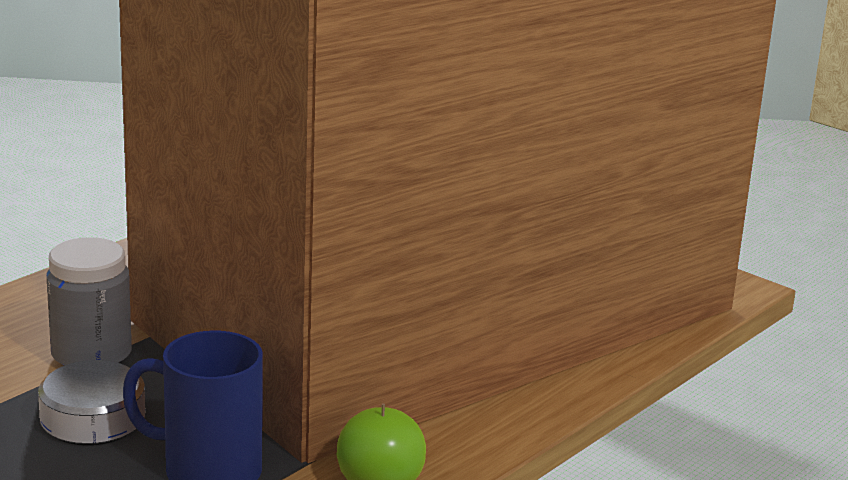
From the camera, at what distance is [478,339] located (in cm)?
137.3

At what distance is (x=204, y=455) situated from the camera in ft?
4.067

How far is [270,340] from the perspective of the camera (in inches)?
51.07

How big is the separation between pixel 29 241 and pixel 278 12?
6.734 feet

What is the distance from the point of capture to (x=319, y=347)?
126.3 centimetres

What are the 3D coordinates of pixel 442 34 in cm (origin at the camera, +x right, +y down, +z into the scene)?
(1.4, -15.4, 122.2)

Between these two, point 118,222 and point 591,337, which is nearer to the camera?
point 591,337

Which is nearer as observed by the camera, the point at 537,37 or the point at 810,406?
the point at 537,37

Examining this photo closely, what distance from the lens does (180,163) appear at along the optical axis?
135.2 centimetres

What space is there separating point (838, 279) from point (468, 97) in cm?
202.5

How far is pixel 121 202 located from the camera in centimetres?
329.8

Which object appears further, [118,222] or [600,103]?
[118,222]

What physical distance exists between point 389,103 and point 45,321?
1.522 ft

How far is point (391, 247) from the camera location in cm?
127.1

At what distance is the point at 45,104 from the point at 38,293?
2310 millimetres

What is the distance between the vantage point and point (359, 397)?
51.60 inches

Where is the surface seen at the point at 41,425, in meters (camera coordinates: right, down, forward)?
(-0.311, 0.151, 1.327)
